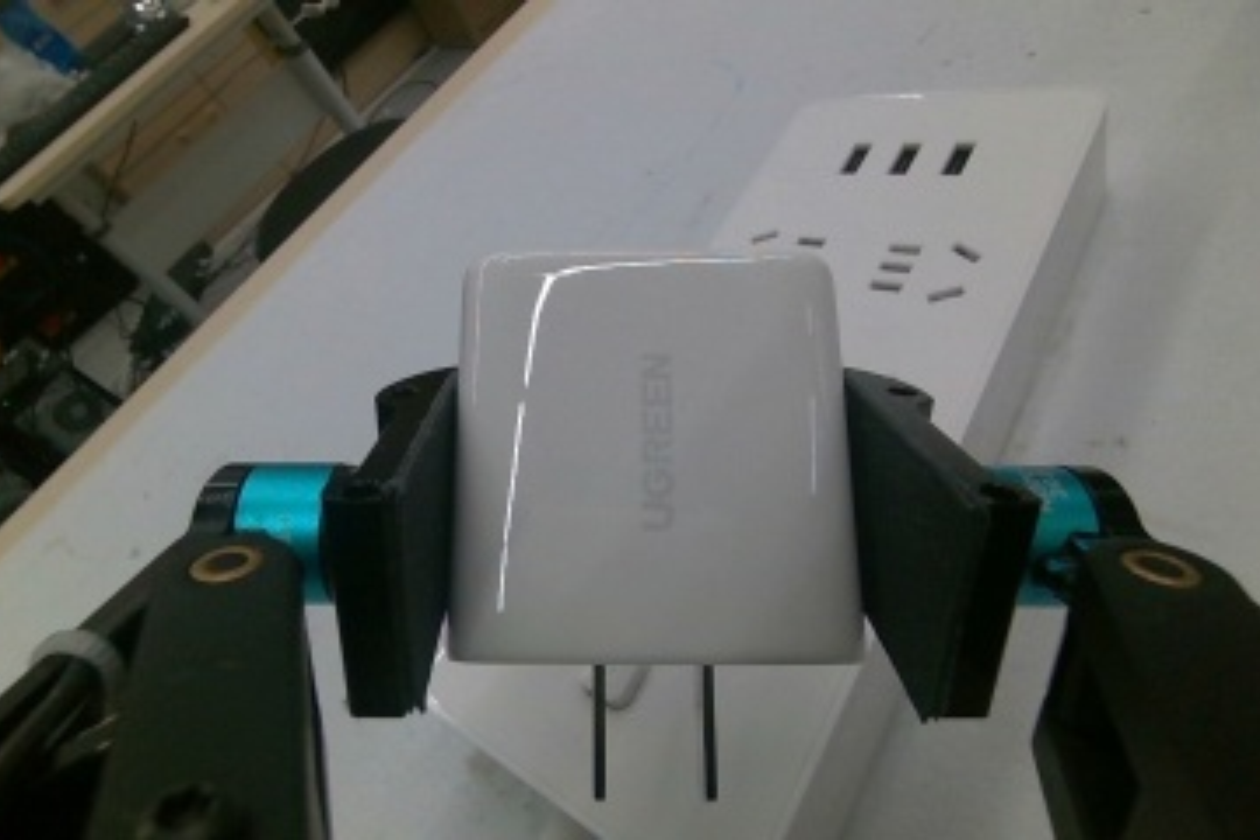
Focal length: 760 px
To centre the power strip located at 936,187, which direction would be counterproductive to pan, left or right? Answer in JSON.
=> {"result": "left"}
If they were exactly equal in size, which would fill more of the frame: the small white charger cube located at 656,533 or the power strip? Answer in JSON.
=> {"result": "the small white charger cube"}
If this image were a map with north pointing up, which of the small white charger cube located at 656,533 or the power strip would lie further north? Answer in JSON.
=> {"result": "the power strip"}
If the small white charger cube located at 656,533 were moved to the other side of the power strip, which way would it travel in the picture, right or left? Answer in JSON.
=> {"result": "right"}
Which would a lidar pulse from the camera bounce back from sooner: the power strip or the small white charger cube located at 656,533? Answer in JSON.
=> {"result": "the small white charger cube"}
